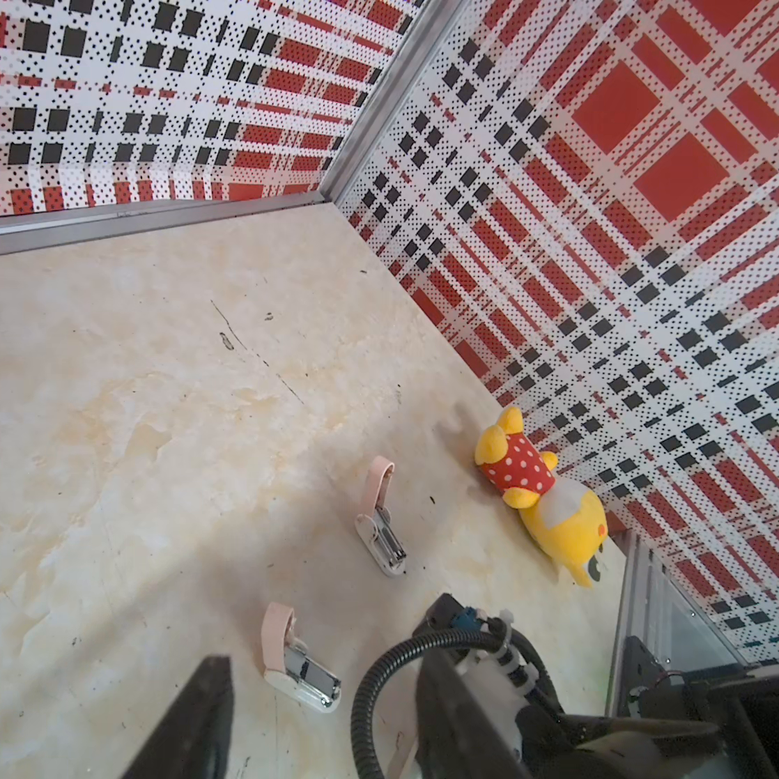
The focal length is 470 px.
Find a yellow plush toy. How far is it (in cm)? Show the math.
Pixel: (561, 512)
Endpoints: (522, 520), (568, 479)
Size in pixels = √((568 − 522)² + (520 − 479)²) = 62 px
Physical size ≈ 7.3 cm
Distance from the camera = focal length × physical size ÷ size in pixels = 470 × 7.3 ÷ 62 = 55.3 cm
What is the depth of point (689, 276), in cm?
61.4
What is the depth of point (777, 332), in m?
0.59
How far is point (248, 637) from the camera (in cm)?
35.6
